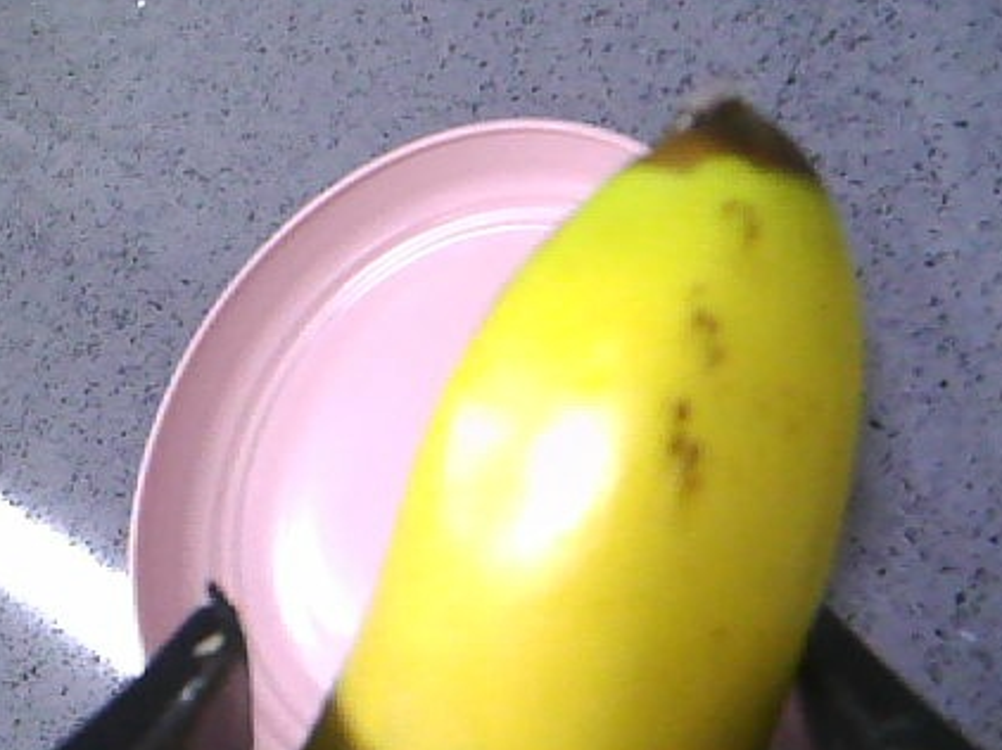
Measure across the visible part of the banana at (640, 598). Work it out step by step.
Actual size ≈ 3.5 cm
Edge pixels: (403, 500), (796, 663)
Apparent size = sqrt((796 - 403)^2 + (663 - 500)^2) = 425 px
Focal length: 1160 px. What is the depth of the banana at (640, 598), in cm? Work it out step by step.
Depth = focal length * actual size / apparent size = 1160 * 3.5 / 425 = 9.6 cm
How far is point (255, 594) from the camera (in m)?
0.332
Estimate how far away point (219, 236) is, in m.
0.415
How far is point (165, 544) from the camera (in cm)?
33.9
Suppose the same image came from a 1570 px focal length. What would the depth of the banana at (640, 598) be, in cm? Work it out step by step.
Depth = focal length * actual size / apparent size = 1570 * 3.5 / 425 = 12.9 cm
